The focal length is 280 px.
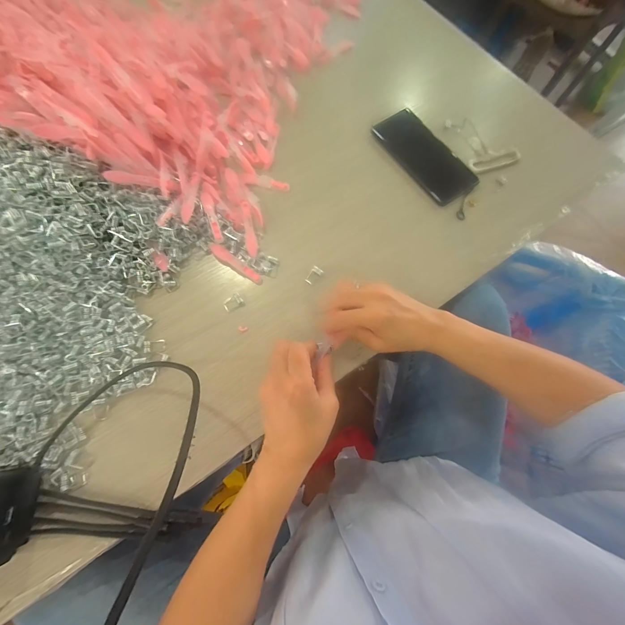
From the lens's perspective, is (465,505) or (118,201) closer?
(465,505)

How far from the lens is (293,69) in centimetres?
45.4

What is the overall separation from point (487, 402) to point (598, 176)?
0.374 m

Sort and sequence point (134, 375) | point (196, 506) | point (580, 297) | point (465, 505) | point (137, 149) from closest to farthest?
point (465, 505) → point (134, 375) → point (137, 149) → point (196, 506) → point (580, 297)

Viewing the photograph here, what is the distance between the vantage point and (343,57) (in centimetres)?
47.8

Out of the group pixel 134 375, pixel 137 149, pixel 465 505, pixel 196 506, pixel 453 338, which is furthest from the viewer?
pixel 196 506

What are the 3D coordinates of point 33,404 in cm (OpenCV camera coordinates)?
(-28.9, 9.6, 29.5)

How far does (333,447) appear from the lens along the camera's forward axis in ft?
3.164

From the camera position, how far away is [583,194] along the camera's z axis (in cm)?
42.0

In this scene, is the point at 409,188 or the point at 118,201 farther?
the point at 409,188

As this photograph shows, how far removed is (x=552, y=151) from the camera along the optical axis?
1.356 feet

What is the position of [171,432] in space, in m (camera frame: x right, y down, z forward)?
(-0.151, 0.128, 0.304)

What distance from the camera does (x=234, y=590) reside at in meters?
0.227

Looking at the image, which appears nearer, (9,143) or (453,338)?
(453,338)

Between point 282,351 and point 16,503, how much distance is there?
284 millimetres

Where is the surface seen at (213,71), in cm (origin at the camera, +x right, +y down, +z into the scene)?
(-15.1, -36.7, 43.4)

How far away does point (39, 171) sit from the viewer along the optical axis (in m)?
0.330

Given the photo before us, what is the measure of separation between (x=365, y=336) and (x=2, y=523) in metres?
0.369

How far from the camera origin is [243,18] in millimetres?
471

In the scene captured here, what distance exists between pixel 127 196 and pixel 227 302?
184mm

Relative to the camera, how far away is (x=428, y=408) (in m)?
0.390

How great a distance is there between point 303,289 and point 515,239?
29.4cm

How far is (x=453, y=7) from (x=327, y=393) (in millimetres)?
1873
